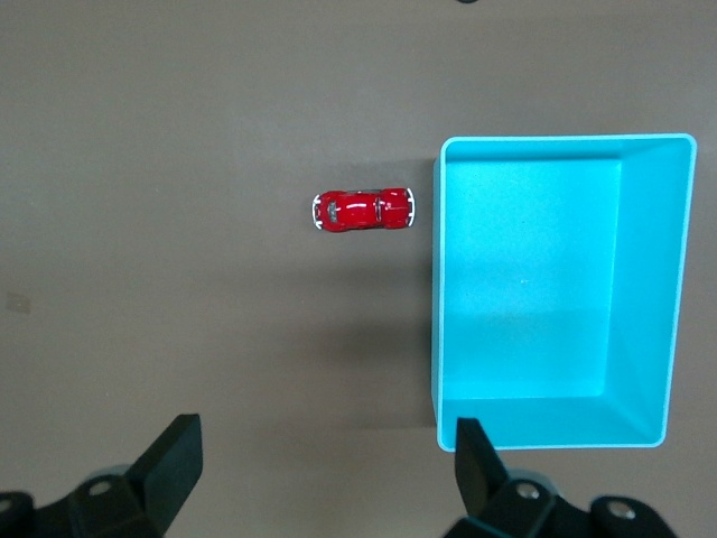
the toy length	0.115 metres
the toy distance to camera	0.476 metres
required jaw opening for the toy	0.041 metres
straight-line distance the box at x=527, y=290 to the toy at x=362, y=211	0.226 metres
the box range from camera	0.528 metres
